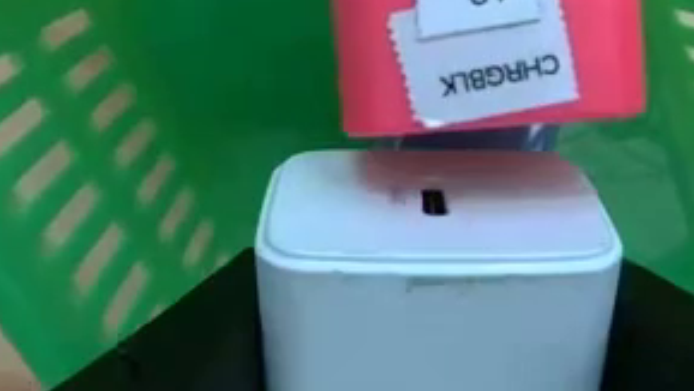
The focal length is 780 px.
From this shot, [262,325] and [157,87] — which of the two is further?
[157,87]

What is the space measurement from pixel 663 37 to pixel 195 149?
89mm

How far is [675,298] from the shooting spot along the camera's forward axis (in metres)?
0.085

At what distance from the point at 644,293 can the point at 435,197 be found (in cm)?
2.5

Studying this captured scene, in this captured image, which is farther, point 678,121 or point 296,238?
point 678,121

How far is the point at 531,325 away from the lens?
0.082m

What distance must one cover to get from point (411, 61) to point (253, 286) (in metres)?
0.033

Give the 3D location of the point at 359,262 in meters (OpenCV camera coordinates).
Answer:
(0.001, 0.007, 0.079)

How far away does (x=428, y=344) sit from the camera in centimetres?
8.2

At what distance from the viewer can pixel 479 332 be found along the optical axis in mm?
82

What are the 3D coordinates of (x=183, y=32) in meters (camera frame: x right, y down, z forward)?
(-0.029, -0.029, 0.137)

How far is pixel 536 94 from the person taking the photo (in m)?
0.077

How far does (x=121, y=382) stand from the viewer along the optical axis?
7.0 centimetres

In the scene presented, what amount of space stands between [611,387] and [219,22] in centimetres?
8.7

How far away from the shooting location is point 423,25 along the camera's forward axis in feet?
0.251

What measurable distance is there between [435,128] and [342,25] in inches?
0.58

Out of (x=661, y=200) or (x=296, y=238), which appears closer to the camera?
(x=296, y=238)

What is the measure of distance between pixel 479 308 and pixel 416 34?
28mm

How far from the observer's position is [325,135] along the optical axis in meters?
0.146

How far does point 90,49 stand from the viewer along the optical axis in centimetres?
13.0

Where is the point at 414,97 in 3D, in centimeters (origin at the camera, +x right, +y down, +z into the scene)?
(0.7, -1.0, 7.8)
